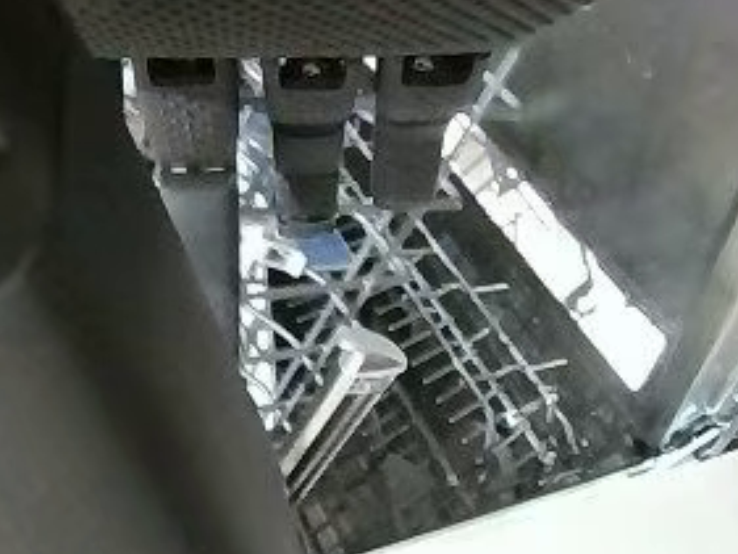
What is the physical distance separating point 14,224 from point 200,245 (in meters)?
0.088

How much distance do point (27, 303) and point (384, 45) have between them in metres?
0.053

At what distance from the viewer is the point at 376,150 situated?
0.155 meters

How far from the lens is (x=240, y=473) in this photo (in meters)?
0.073

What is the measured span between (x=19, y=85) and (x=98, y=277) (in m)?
0.014

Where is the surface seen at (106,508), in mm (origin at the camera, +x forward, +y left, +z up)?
(60, 21, -19)

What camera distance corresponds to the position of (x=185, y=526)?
0.066m

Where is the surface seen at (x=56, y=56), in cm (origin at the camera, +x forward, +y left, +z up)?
(5.5, 2.2, 1.5)

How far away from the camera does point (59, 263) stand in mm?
53

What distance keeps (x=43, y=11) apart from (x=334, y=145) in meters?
0.106

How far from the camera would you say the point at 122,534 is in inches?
2.43

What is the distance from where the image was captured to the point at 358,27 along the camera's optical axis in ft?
0.278

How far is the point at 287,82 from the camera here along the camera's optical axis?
0.135 m

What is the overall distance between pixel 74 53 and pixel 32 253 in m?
0.016

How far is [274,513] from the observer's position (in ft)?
0.257

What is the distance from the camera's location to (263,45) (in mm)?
88

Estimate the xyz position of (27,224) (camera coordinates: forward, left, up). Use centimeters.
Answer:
(5.1, 2.3, 0.4)
